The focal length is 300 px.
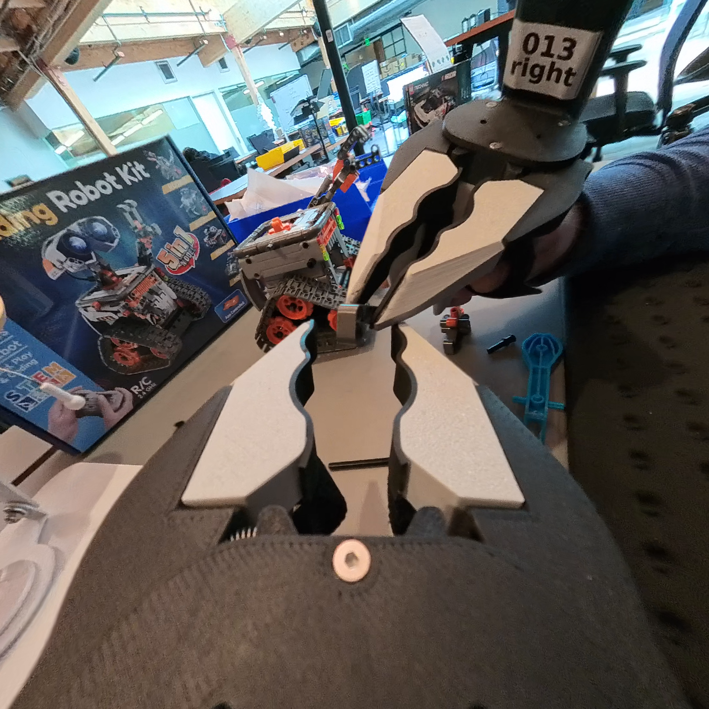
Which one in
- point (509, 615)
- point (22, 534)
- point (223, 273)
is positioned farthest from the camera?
point (223, 273)

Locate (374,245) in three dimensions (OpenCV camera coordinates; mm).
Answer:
(9, -47, 128)

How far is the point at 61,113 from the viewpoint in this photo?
4837 mm

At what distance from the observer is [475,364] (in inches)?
9.63

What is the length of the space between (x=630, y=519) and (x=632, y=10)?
20.791 ft

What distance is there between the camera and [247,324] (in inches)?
17.05

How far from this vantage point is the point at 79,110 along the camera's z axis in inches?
181.87

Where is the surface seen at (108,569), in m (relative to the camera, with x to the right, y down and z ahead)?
(-0.043, 0.037, 0.052)

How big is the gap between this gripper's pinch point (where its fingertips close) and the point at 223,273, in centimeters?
35.2

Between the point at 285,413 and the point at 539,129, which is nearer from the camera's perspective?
the point at 285,413

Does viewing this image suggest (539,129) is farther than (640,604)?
Yes

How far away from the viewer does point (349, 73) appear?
442.7 centimetres

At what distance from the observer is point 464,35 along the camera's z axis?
186.6cm

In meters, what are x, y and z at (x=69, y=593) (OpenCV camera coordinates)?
(-0.047, 0.039, 0.049)

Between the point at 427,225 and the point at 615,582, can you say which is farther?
the point at 427,225

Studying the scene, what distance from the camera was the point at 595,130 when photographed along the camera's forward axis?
4.962ft

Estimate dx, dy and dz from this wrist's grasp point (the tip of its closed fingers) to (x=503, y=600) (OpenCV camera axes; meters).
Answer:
(0.022, 0.052, -0.107)

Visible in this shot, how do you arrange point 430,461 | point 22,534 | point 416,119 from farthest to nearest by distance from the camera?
point 416,119, point 22,534, point 430,461

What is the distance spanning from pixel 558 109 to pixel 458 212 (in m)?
0.071

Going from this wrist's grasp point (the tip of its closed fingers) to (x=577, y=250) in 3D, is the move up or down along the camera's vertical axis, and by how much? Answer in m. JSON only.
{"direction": "up", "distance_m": 0.057}

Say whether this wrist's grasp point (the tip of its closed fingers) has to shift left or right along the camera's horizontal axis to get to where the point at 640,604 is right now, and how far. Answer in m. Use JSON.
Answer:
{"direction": "right", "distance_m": 0.045}

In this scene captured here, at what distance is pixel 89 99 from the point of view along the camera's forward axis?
15.786ft

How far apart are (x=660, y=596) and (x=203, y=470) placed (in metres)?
0.165

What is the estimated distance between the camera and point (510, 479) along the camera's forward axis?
0.066 m

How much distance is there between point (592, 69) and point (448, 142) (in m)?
0.068

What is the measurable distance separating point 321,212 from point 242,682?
0.339 m

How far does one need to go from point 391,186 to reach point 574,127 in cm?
10.0
